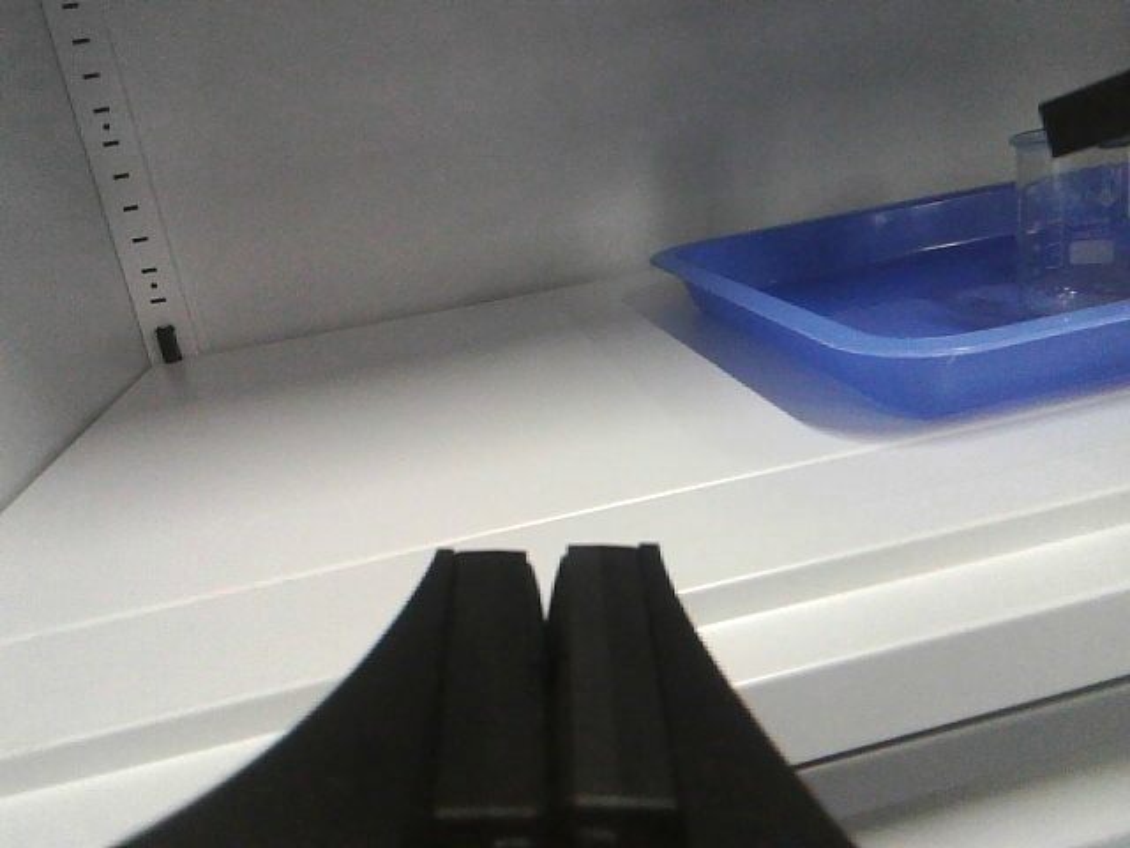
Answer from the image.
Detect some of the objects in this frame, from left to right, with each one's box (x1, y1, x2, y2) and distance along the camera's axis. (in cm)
blue plastic tray: [652, 186, 1130, 417], 42.1 cm
clear glass beaker: [1010, 131, 1130, 314], 35.8 cm

